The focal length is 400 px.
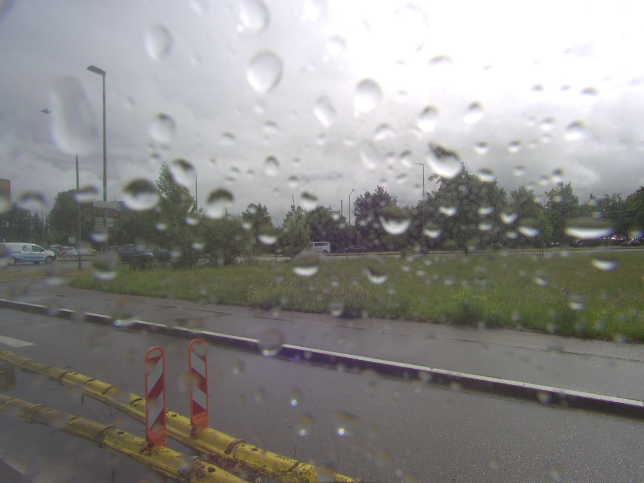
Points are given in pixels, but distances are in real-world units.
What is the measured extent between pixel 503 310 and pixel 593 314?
5.28ft

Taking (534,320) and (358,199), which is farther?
(358,199)

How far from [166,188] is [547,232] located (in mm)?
40490

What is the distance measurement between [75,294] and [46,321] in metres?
4.10

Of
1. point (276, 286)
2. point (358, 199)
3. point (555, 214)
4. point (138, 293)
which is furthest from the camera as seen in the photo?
point (555, 214)

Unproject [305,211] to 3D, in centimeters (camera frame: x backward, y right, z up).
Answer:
(-6667, -272, 492)

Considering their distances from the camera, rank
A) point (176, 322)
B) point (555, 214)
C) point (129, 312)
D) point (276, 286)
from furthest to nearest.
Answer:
1. point (555, 214)
2. point (276, 286)
3. point (129, 312)
4. point (176, 322)

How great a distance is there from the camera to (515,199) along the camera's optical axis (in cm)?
7267

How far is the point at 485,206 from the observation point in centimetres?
4105

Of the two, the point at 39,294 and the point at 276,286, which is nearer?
the point at 276,286

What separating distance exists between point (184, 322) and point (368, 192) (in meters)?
60.3

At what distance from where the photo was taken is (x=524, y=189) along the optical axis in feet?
242

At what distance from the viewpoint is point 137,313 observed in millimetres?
8828

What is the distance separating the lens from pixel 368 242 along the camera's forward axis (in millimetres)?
72695

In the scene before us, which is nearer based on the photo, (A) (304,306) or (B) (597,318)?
(B) (597,318)

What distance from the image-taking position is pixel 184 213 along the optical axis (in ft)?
75.3

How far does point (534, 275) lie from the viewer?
688 inches

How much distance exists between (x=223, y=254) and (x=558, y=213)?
249 feet

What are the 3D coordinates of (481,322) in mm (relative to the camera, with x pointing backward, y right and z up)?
(-6641, 2745, -1329)

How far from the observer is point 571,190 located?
243ft

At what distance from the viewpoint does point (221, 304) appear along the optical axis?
9760 millimetres

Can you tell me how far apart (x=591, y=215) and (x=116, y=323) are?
296 feet

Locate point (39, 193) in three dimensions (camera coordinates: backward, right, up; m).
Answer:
(-18.01, -12.47, 2.04)
